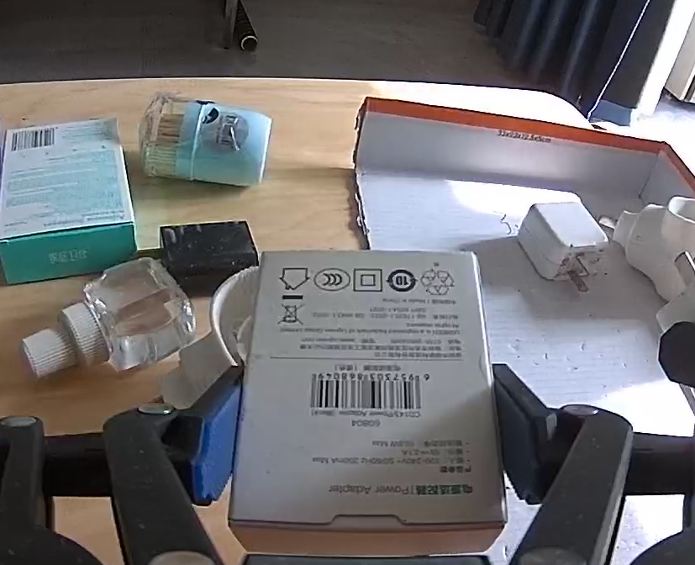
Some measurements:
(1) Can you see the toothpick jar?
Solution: Yes.
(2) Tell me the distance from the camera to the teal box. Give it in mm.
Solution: 289 mm.
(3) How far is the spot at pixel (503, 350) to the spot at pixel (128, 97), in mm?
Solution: 304 mm.
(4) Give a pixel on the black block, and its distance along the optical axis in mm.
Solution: (208, 248), 292 mm
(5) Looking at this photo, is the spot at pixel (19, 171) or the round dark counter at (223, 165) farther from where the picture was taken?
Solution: No round dark counter in this image.
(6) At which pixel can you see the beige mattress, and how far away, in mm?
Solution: No beige mattress visible.
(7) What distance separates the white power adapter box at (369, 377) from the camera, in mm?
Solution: 136 mm.
